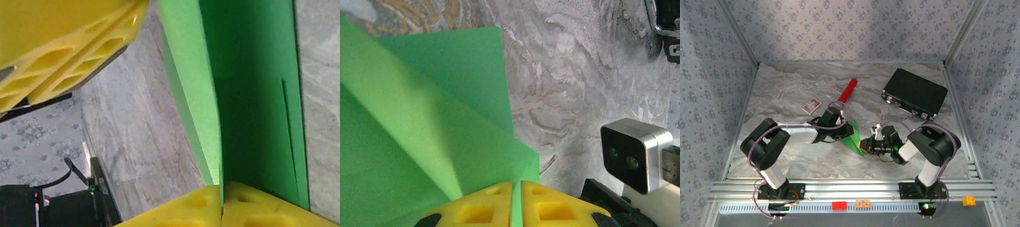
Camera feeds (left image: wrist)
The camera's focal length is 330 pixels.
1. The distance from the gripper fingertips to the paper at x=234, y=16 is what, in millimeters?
roughly 51 millimeters
